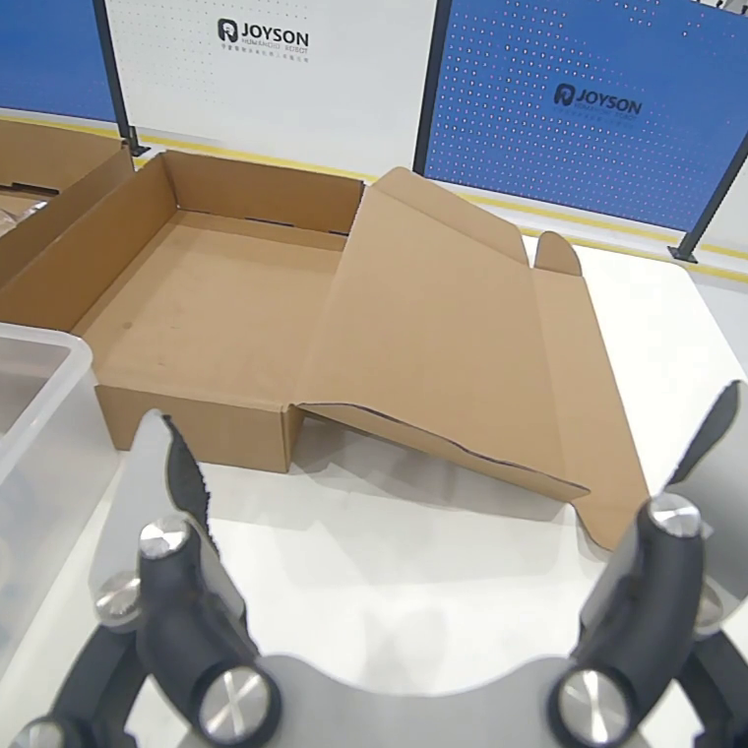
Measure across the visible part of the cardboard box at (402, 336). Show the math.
True size: about 48.4 cm
Edges: (33, 262), (614, 380)
Size in pixels = sqrt((614 - 33)^2 + (380 - 262)^2) = 593 px
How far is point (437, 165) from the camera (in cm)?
239.9
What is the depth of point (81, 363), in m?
0.23
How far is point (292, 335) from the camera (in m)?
0.41
